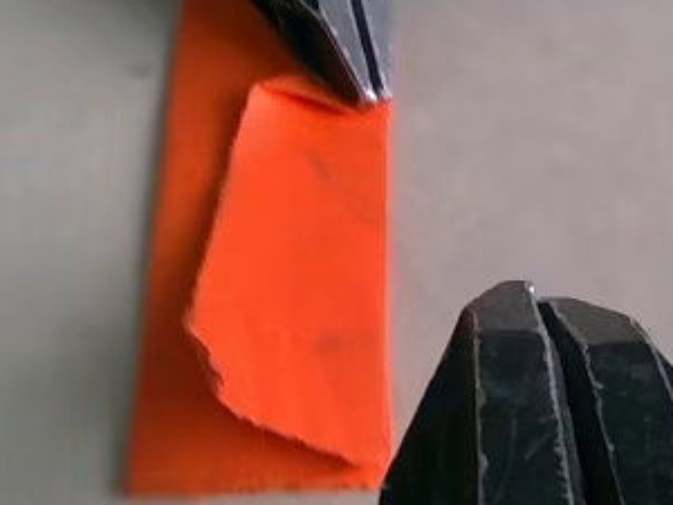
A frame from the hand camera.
Q: How far away from the viewer does the surface at [597, 479] sit (cm)? No need to be exact.
A: 6 cm.
Q: Between the surface at [375, 362] and the surface at [597, 479], what's the distance (cm)? No need to be exact.
A: 9 cm.
Q: Which one is closer up, the surface at [351, 216] or the surface at [16, 48]?
A: The surface at [351, 216].
